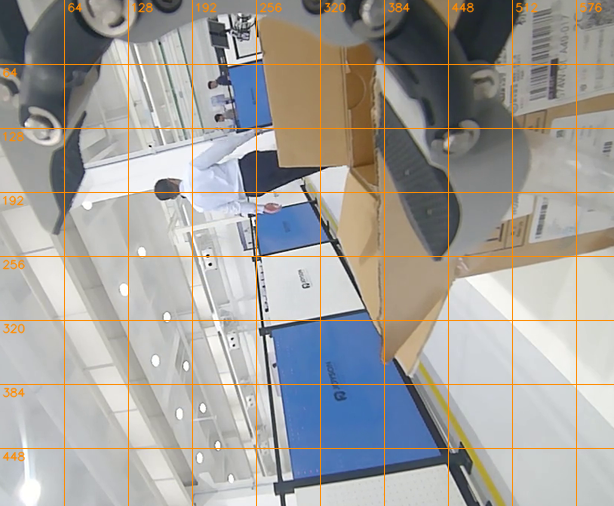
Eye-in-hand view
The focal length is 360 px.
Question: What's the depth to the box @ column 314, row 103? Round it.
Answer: Somewhere near 2 ft.

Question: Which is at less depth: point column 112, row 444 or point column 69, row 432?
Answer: point column 69, row 432

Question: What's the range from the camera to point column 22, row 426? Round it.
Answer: Looks like 14 ft.

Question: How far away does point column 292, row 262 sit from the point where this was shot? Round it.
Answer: The depth is 14 ft.

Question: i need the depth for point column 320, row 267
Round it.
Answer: About 14 ft from the camera.

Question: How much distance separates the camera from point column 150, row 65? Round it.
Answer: The depth is 21 ft.

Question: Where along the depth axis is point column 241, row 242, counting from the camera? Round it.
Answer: Roughly 23 ft.

